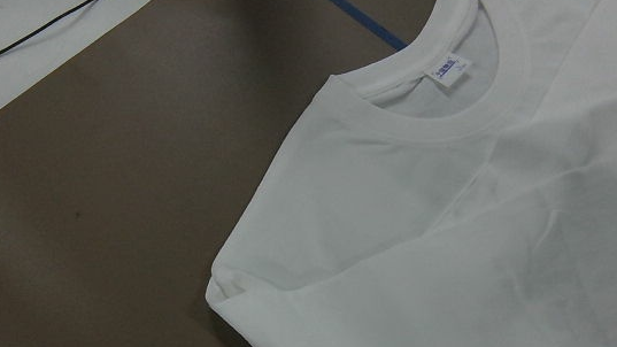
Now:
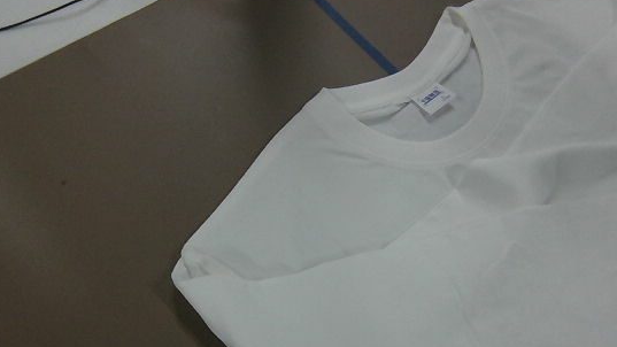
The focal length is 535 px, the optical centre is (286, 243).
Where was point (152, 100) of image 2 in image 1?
[155, 114]
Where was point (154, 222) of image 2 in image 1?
[177, 242]
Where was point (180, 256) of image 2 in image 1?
[211, 275]
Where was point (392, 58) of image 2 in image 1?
[398, 32]
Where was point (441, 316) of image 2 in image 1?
[493, 300]
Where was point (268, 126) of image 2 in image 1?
[280, 124]
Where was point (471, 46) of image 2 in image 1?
[479, 7]
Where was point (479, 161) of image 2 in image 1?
[508, 129]
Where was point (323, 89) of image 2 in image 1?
[331, 76]
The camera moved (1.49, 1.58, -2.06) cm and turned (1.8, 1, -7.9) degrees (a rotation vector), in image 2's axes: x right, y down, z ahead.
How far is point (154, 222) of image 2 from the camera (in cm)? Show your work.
Same point in image 1: (177, 242)
Lens distortion: small
With the camera's turn undone = (177, 242) rotated by (-1.8, -1, 7.9) degrees = (167, 243)
Disparity in y = 243 - 222 = 21 px
Pixels from centre = 243 - 243 = 0 px
Depth = (focal length × move down - pixels from centre × move ahead) / disparity = (535 × 1.58 - 0 × (-2.06)) / 21 = (845.3 - 0) / 21 = 845.3 / 21 = 40.3 cm
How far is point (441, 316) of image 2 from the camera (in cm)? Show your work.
Same point in image 1: (493, 300)
Lens distortion: small
With the camera's turn undone = (493, 300) rotated by (-1.8, -1, 7.9) degrees = (472, 344)
Disparity in x = 472 - 441 = 31 px
Pixels from centre = 472 - 286 = 186 px
Depth = (focal length × move right - pixels from centre × move ahead) / disparity = (535 × 1.49 - 186 × (-2.06)) / 31 = (797.15 - (-383.16)) / 31 = 1180.31 / 31 = 38.1 cm
